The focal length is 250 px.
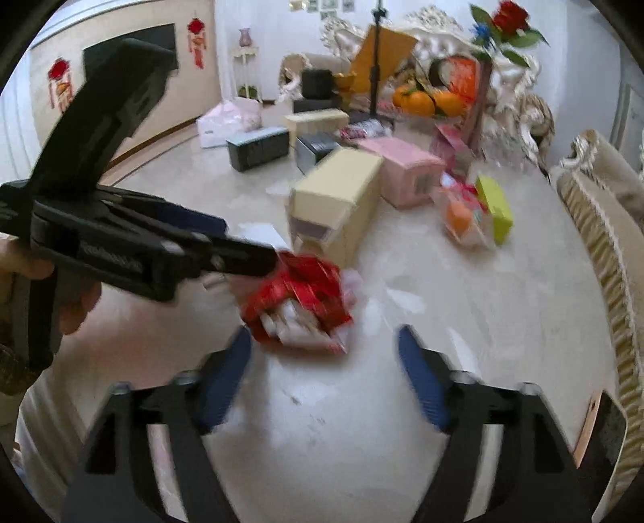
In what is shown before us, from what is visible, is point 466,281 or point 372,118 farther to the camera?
point 372,118

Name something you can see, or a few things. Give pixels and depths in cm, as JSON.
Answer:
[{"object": "fruit bowl", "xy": [426, 100], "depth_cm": 40.5}, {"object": "wrapper", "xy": [299, 305], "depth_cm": 11.7}, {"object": "pink box", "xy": [402, 169], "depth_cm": 20.1}, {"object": "green box", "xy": [495, 209], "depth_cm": 19.2}]

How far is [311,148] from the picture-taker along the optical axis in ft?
0.80

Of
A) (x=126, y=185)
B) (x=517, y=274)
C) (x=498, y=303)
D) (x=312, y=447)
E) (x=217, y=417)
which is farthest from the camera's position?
(x=126, y=185)

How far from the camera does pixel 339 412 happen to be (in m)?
0.11

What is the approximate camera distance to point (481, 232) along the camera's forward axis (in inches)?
6.71

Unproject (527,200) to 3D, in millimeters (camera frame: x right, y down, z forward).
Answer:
(307, -97, 276)

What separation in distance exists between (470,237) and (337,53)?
2112 millimetres

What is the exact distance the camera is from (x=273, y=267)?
129 millimetres

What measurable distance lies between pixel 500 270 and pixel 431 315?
0.302 feet

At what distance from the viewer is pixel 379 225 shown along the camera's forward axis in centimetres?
21.4

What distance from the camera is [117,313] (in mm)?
141

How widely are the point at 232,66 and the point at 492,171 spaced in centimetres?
364.9

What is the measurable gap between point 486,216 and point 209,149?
1.420 feet

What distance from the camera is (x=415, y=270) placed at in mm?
177

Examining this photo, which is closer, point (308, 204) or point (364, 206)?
point (308, 204)

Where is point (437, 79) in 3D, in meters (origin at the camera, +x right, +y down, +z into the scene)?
(0.734, -1.226, 1.168)

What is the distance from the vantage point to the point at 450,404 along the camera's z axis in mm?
62
